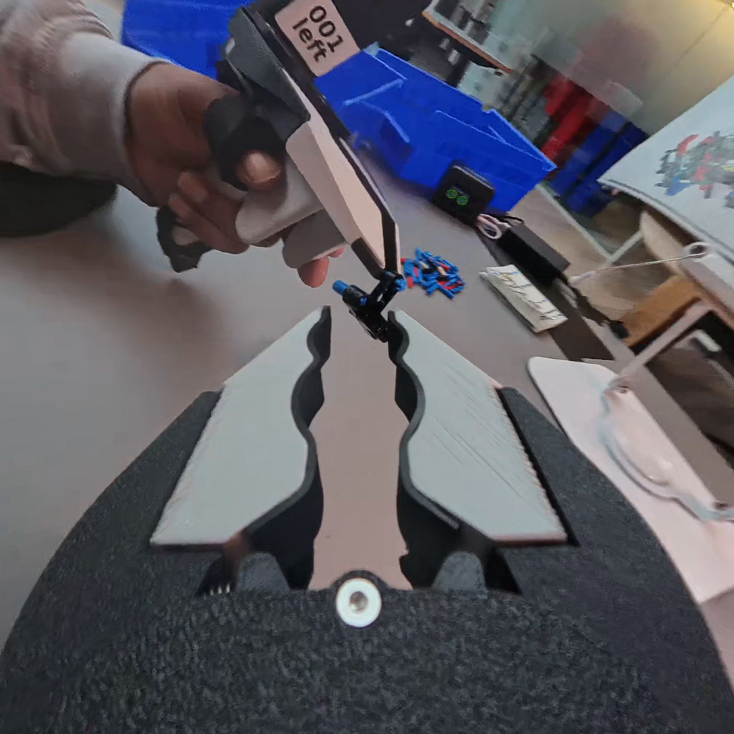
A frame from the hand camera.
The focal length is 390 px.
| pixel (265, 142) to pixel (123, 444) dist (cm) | 15.4 |
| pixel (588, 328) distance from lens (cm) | 54.5 |
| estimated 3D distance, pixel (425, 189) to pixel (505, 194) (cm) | 17.3 |
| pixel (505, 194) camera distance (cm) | 67.4 |
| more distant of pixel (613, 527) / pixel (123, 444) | pixel (123, 444) |
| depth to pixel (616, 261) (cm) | 382.9 |
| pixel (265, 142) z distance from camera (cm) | 16.4 |
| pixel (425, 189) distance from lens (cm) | 59.5 |
